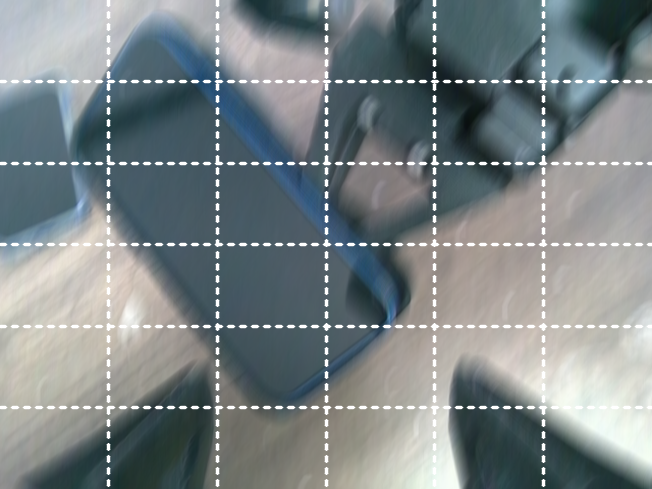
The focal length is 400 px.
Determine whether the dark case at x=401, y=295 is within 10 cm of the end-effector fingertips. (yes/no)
Yes
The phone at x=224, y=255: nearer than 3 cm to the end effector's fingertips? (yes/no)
No
